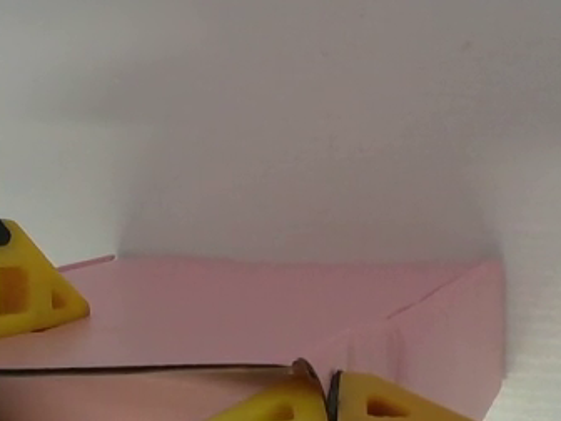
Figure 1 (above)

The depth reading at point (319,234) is 22.9 centimeters.
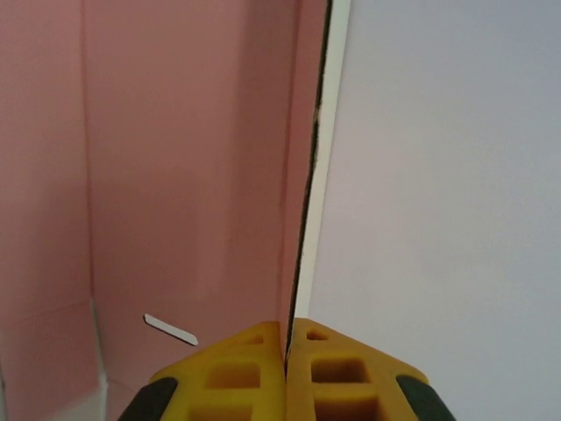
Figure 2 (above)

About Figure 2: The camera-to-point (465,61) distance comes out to 34.9 centimeters.
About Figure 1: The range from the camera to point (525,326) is 19.8 centimeters.
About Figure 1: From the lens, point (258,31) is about 23.8 centimeters away.
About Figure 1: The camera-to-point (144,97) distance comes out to 26.2 centimeters.
